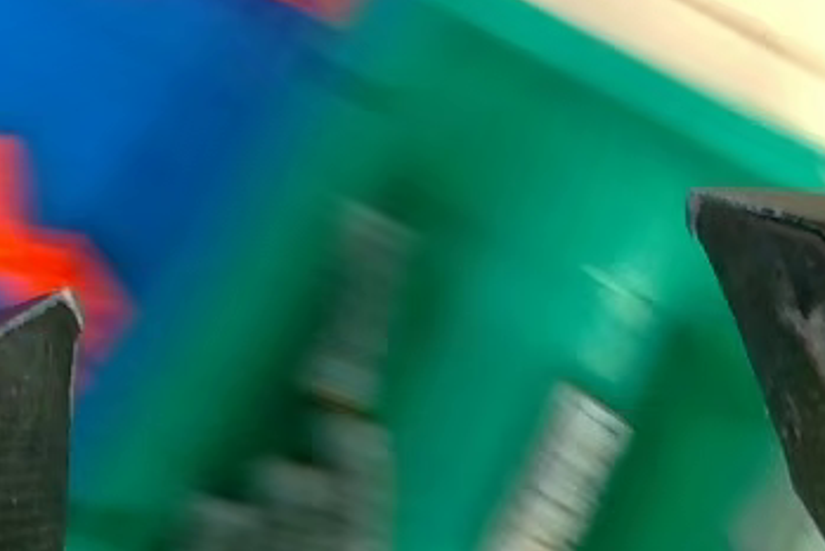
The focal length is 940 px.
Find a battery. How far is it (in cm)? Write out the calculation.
Position in the image: (535, 537)
Opposite edges: (519, 480), (592, 514)
Apparent size = √((592 − 519)² + (514 − 480)²) = 81 px
True size ≈ 1.8 cm
Depth = focal length × true size ÷ apparent size = 940 × 1.8 ÷ 81 = 20.9 cm
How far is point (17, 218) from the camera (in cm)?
22.0
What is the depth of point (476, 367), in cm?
22.3
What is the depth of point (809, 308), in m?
0.08
